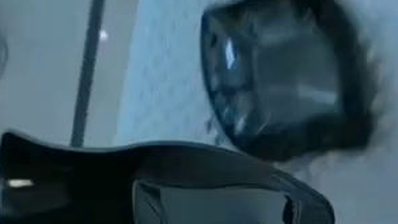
Comparing how far the spot at pixel (57, 201) and the spot at pixel (292, 23) are from the camera, the farther is the spot at pixel (292, 23).
The z-distance from the camera to the spot at pixel (381, 207) is 20.6 centimetres.
Of the pair the spot at pixel (168, 50) and the rounded plate at (282, 67), the one farther out is the spot at pixel (168, 50).
Seen from the camera, the spot at pixel (94, 6) lies at a depth of 179.9 centimetres.
